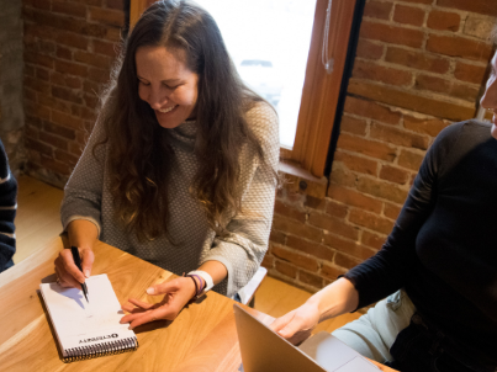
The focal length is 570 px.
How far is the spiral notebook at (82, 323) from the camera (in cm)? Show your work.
Edge pixels: (91, 275), (116, 353)
Real size ~ 17.7 cm
Apparent size = sqrt((116 - 91)**2 + (353 - 275)**2) = 82 px
Depth = focal length * real size / apparent size = 570 * 17.7 / 82 = 123.0 cm
